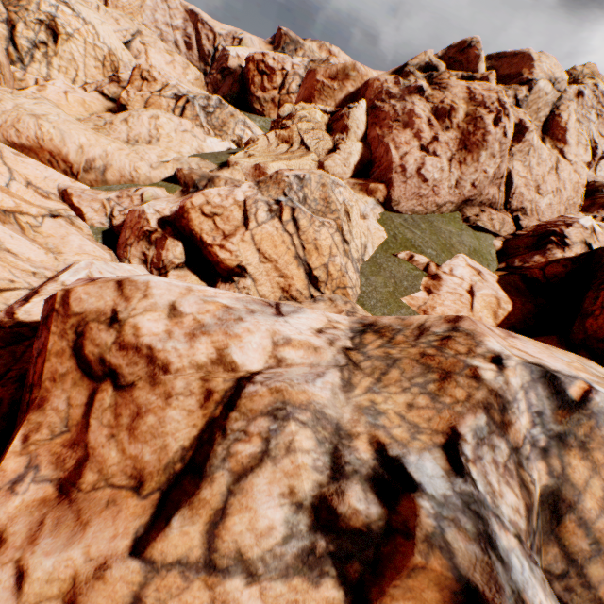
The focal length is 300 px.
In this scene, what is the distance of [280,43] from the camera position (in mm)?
77312

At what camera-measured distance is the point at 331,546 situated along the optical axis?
2.71 meters

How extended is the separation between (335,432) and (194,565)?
1756mm

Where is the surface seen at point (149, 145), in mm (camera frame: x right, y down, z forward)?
(-6928, -7099, 13727)

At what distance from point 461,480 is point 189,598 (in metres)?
2.66

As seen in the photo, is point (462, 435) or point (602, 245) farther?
point (602, 245)

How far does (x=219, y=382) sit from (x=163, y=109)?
33183 millimetres

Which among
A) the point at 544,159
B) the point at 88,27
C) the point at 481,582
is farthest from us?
the point at 88,27

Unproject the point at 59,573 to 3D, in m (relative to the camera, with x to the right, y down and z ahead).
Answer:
(-2.26, 2.54, 2.82)

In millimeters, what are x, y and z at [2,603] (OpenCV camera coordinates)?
(-2758, 2775, 2779)

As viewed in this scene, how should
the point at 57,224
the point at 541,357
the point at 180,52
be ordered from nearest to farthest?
1. the point at 541,357
2. the point at 57,224
3. the point at 180,52

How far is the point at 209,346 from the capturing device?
4066 millimetres

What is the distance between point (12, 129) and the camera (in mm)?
10305

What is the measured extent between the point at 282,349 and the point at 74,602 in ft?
10.1

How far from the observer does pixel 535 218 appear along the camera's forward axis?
50.0 feet

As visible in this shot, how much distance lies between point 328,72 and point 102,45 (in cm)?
3694

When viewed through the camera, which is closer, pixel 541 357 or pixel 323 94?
pixel 541 357

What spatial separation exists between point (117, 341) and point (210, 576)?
2.85 metres

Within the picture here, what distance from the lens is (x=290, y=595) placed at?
2617 mm

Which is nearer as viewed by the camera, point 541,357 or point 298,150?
point 541,357

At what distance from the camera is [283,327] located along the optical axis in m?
4.40

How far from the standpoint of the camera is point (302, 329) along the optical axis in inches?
178

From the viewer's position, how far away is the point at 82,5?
35.9 metres
